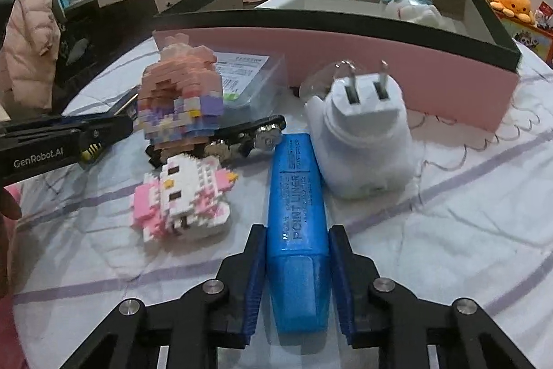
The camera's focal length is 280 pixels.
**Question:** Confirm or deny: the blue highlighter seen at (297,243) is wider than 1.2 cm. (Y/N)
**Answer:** Y

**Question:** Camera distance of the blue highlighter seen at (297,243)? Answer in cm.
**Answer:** Around 10.4 cm

